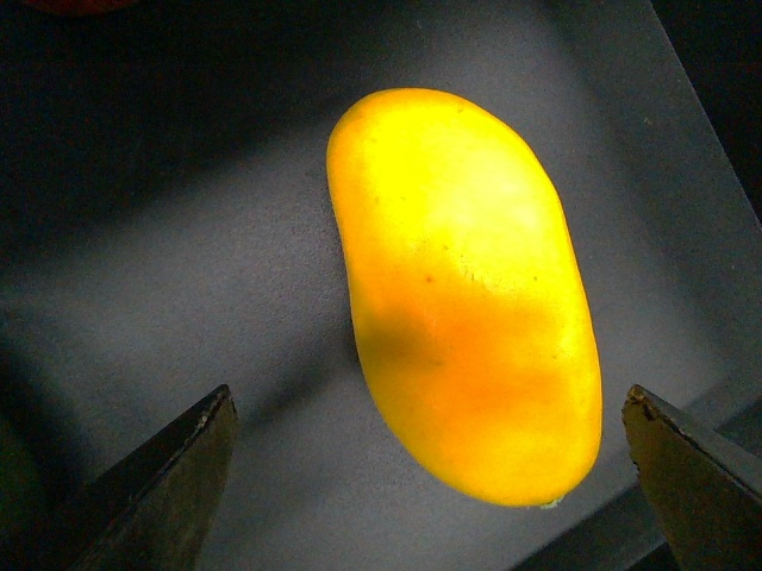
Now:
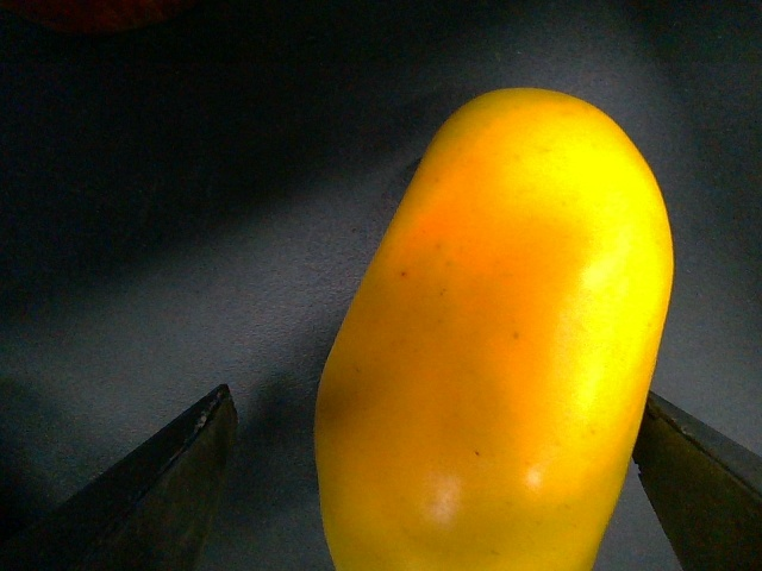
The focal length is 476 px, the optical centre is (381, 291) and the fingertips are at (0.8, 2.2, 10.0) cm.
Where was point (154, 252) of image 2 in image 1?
[141, 199]
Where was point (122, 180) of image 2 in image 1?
[111, 142]
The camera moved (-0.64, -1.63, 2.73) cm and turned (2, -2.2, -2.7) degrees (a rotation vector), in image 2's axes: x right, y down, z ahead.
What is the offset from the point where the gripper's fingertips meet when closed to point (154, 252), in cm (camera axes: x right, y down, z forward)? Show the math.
Same point in image 1: (141, 199)
Lens distortion: small
With the camera's turn undone = (141, 199) rotated by (-2, 2.2, 2.7) degrees = (169, 207)
Shift in y = 207 - 252 = -45 px
Pixels from centre = 207 - 291 = -84 px
Depth = (focal length × move down - pixels from centre × move ahead) / shift = (476 × (-1.63) - (-84) × 2.73) / (-45) = (-775.88 - (-229.32)) / (-45) = -546.56 / (-45) = 12.1 cm
Right of the camera = (x - centre x) × depth / focal length = (154 - 381) × 12.1 / 476 = -5.8 cm
Down from the camera = (y - centre y) × depth / focal length = (252 - 291) × 12.1 / 476 = -1.0 cm
From the fingertips = (right, down, depth) - fingertips = (-5.8, -1.0, 12.1) - (0.8, 2.2, 10.0) = (-6.6, -3.2, 2.1) cm
If I closed now, would that point be between the fingertips? no
